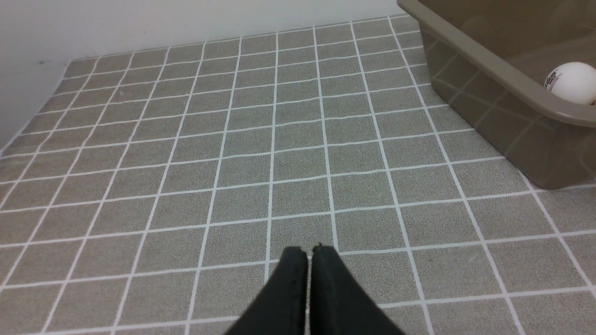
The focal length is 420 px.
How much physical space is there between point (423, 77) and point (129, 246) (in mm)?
319

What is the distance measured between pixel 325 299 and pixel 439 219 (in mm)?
227

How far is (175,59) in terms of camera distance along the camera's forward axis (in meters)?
0.524

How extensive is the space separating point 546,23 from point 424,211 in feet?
0.882

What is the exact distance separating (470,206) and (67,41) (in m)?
0.520

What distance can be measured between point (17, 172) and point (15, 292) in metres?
0.143

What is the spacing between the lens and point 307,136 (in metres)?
0.382

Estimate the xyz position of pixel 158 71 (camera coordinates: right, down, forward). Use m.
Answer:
(-0.170, -0.121, 0.504)

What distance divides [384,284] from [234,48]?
0.376 m

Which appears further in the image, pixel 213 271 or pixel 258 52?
pixel 258 52

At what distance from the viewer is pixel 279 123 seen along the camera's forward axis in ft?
1.316

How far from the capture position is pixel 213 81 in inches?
18.64

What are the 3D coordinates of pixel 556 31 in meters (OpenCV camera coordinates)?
(0.261, -0.144, 0.430)

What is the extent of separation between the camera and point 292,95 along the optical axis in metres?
0.435

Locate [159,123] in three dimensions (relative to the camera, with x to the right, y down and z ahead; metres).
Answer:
(-0.141, -0.049, 0.422)

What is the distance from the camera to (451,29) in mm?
308

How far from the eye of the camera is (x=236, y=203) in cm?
32.9

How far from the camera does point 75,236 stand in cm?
32.1

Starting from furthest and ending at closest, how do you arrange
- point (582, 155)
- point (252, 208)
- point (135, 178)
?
1. point (135, 178)
2. point (252, 208)
3. point (582, 155)

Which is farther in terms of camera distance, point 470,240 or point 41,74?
point 41,74

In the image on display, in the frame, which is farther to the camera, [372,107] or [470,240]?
[372,107]

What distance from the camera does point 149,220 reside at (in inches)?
12.81

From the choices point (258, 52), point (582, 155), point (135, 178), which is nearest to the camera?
point (582, 155)
